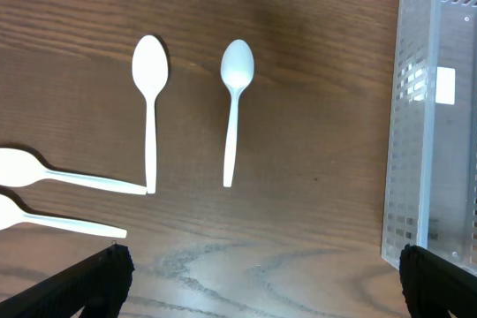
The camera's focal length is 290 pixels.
Ignoring left-right and up-down, how far ahead of the fingers along the gripper's pointing direction is the white plastic spoon at (0, 213)?
Looks like 16.4 centimetres.
How far am I from the container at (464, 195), measured at the fingertips?
My estimate: 34.7 centimetres.
Say whether the white plastic spoon at (0, 213) is left of the gripper.
Yes
